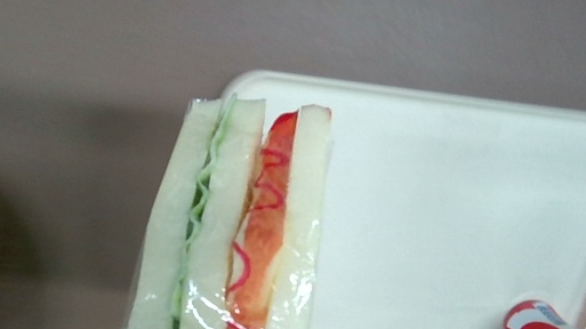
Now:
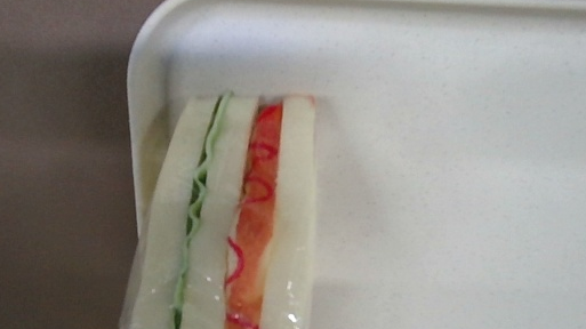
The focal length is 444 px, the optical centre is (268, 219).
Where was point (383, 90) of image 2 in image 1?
[334, 123]
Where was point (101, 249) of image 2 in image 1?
hidden
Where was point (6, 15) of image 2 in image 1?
[160, 76]
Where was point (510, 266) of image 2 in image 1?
[389, 209]
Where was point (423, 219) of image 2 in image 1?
[350, 184]
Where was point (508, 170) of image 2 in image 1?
[388, 162]
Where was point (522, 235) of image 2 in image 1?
[394, 193]
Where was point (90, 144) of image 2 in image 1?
hidden
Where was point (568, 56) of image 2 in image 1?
[410, 114]
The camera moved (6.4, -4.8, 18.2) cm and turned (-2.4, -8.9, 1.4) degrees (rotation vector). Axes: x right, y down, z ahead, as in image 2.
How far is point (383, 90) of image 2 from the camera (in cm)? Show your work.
In image 1: (334, 123)
Lens distortion: small
Without the rotation = (334, 123) rotated by (2.4, 8.9, -1.4) degrees = (405, 97)
Disparity in x = 405 - 383 = 22 px
Pixels from centre = 405 - 268 = 137 px
Depth = (focal length * move right - pixels from centre * move ahead) / disparity = (444 * 6.4 - 137 * 18.2) / 22 = (2841.6 - 2493.4) / 22 = 348.2 / 22 = 15.8 cm
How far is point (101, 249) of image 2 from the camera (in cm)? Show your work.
In image 1: hidden, so can't triangulate
Depth by eye: about 19.5 cm
